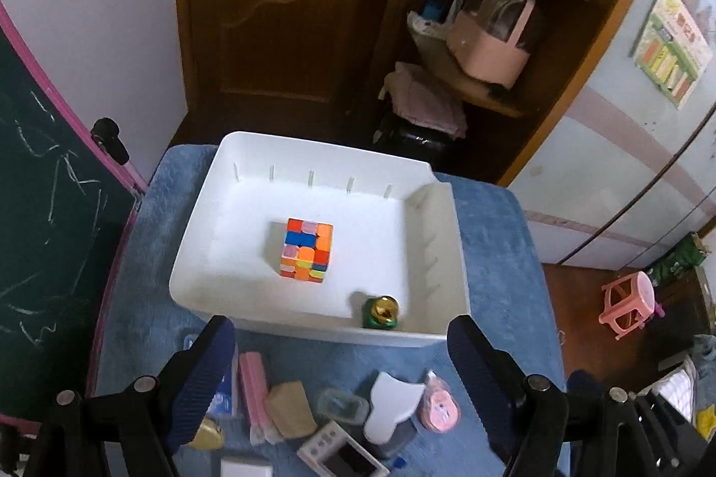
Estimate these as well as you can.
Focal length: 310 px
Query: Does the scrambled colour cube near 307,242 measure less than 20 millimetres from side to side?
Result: no
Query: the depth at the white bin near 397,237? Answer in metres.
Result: 0.430 metres
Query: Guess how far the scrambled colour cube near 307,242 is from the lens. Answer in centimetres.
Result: 34.1 centimetres
